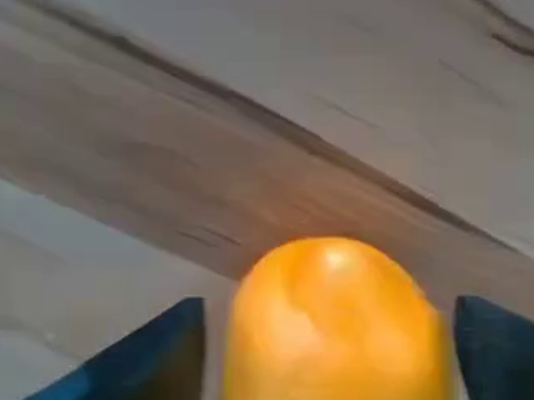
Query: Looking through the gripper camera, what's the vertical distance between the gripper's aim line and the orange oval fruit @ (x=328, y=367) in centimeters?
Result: Down: 0.1 cm
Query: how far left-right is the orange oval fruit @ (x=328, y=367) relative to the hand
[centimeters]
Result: Left: 0.4 cm
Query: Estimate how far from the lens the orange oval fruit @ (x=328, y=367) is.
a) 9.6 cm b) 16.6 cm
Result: a
